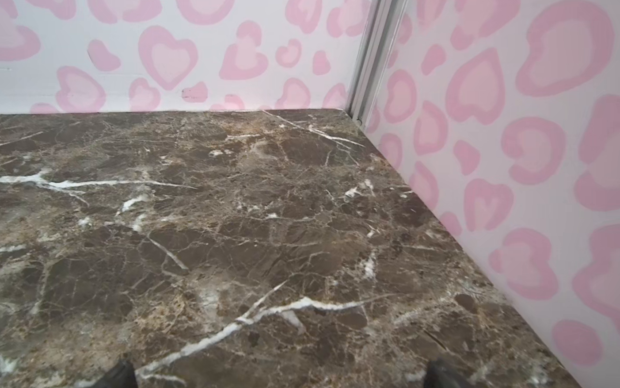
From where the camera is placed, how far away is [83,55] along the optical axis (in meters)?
0.338

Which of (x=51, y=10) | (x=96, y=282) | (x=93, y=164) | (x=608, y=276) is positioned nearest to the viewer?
(x=96, y=282)

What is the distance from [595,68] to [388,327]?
0.246 m

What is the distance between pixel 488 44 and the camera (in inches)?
12.79

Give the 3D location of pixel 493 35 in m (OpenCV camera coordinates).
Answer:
(0.184, -0.151, 0.319)

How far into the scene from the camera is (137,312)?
189 mm

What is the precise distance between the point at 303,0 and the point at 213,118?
0.627 feet

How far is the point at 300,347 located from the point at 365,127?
0.387 metres

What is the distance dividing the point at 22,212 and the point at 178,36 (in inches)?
10.18

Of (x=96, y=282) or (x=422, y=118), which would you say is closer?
(x=96, y=282)

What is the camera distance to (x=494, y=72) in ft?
1.056

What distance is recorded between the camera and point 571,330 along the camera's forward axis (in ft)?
0.928

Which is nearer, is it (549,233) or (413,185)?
(549,233)

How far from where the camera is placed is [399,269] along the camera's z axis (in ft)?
0.862

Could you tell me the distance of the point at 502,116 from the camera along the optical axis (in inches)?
12.57

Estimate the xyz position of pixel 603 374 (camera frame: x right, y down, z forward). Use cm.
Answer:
(23.1, 13.4, 26.5)

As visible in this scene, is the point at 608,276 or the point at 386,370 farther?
the point at 608,276

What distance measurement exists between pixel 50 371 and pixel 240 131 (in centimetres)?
28.4

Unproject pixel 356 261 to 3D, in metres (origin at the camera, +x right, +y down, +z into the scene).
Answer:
(0.038, 0.053, 0.260)

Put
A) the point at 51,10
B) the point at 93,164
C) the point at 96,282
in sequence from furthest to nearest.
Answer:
the point at 51,10 > the point at 93,164 > the point at 96,282

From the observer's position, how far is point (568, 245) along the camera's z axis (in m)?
0.281

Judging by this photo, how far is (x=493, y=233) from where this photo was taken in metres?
0.339

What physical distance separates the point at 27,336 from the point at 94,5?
33.1cm
